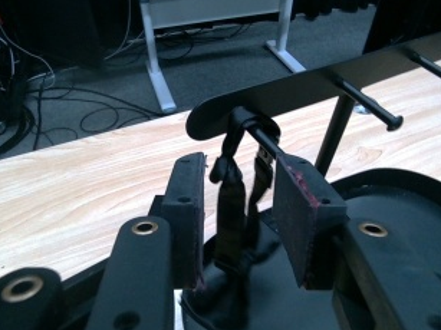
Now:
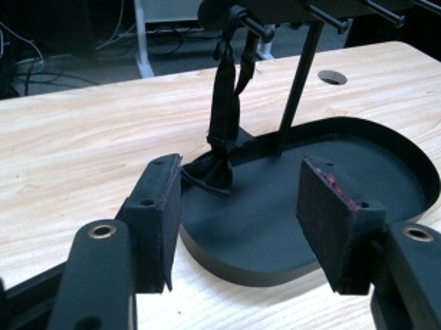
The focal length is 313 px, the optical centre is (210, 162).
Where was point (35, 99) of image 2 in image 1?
[26, 158]
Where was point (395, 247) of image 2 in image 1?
on the gripper
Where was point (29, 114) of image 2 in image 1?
[19, 178]
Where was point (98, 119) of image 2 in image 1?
[94, 181]
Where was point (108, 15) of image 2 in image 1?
[116, 23]
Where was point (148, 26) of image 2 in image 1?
[157, 31]
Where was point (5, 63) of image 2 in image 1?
[16, 82]
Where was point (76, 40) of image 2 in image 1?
[85, 54]
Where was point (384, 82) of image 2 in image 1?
[424, 106]
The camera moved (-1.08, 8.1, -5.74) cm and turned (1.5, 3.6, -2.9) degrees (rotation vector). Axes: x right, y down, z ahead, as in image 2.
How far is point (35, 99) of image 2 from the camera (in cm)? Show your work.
Same point in image 1: (26, 158)
Lens distortion: small
Without the rotation = (26, 158) rotated by (-1.5, -3.6, 2.9) degrees = (-1, 156)
Parallax in y = 156 − 99 = 57 px
Pixels from centre = 156 − 162 = -6 px
Depth = (focal length × move down − pixels from centre × move ahead) ÷ parallax = (313 × 8.1 − (-6) × (-5.74)) ÷ 57 = (2535.3 − 34.44) ÷ 57 = 2500.86 ÷ 57 = 43.9 cm
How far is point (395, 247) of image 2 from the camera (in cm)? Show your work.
Same point in image 1: it moves with the camera, so can't triangulate
Depth by eye ≈ 6.4 cm
